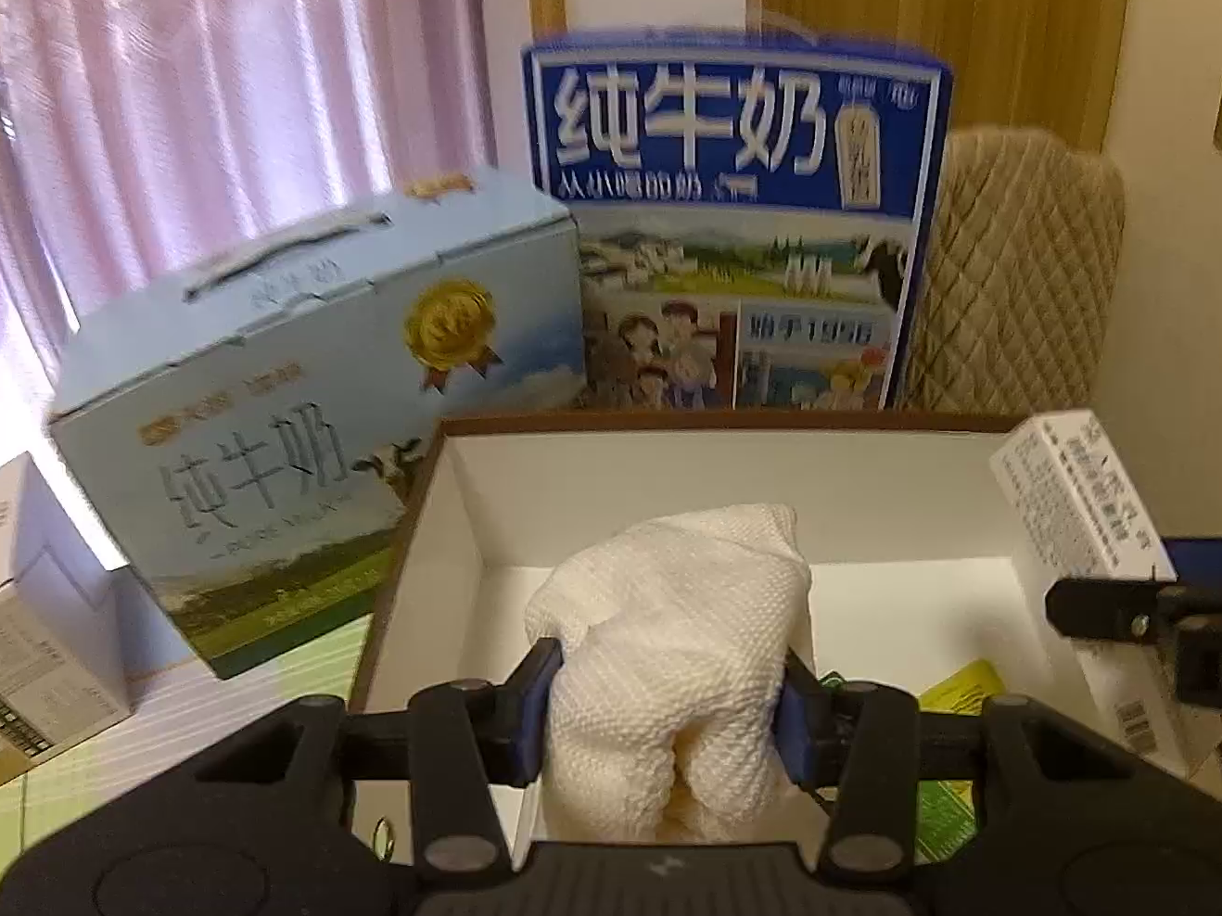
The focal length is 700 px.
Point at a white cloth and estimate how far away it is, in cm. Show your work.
Pixel: (677, 619)
Edge pixels: (552, 689), (782, 668)
Apparent size = √((782 − 552)² + (689 − 668)²) = 231 px
True size ≈ 4.2 cm
Distance from the camera = focal length × true size ÷ apparent size = 700 × 4.2 ÷ 231 = 12.7 cm
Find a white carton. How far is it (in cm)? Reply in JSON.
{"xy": [1058, 469], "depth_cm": 19.2}
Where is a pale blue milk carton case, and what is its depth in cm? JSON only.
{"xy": [245, 414], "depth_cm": 27.0}
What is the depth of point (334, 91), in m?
0.897
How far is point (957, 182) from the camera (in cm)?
48.7
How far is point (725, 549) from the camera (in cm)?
15.0
